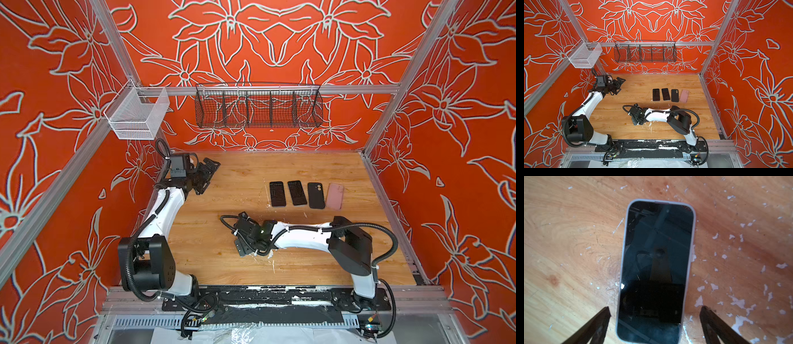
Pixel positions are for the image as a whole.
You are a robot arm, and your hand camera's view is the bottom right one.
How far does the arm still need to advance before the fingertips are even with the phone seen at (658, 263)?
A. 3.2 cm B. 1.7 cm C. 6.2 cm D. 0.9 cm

A.

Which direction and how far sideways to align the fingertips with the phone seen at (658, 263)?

0.4 cm to the right.

